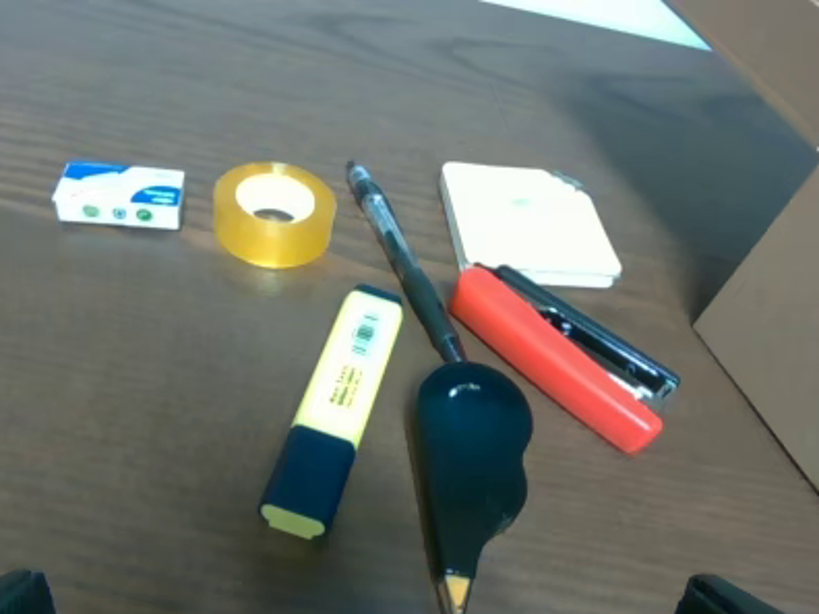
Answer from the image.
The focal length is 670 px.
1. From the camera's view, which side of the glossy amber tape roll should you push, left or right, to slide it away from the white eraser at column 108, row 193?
left
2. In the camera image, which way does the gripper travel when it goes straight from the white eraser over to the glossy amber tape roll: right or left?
right
